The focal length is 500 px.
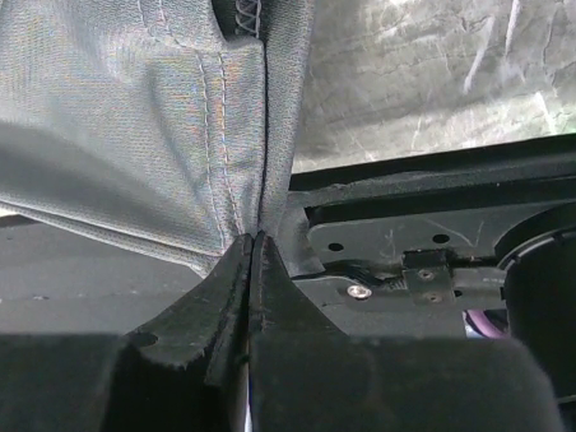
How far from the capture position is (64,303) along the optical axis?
30.5 centimetres

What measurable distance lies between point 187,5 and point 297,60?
3.1 centimetres

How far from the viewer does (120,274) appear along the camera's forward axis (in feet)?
0.873

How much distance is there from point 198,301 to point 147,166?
9.8cm

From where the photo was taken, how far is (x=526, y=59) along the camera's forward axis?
13.4 centimetres

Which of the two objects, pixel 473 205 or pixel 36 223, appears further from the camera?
pixel 36 223

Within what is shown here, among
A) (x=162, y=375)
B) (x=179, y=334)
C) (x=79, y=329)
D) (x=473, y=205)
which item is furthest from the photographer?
(x=79, y=329)

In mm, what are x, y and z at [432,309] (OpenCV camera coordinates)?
(67, 43, 237)

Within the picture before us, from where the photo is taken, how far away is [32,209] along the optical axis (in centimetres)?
21.1

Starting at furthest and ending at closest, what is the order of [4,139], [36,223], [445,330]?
1. [445,330]
2. [36,223]
3. [4,139]

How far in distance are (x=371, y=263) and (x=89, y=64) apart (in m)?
0.132

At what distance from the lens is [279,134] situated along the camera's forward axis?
0.145 metres

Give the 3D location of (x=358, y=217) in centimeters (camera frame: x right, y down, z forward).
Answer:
(2.6, 0.0, 18.9)

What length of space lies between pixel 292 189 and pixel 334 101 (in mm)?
48

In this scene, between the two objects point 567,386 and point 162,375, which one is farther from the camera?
point 567,386

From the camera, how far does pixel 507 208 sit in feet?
0.560

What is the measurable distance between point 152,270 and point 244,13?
16.4 centimetres

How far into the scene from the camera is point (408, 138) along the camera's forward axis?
16.4cm

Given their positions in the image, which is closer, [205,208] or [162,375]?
[162,375]

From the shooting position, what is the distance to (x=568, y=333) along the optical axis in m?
0.144

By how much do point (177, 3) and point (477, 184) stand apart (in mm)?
116

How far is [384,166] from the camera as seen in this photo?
0.576ft

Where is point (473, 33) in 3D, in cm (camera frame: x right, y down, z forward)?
(4.9, -4.8, 13.1)
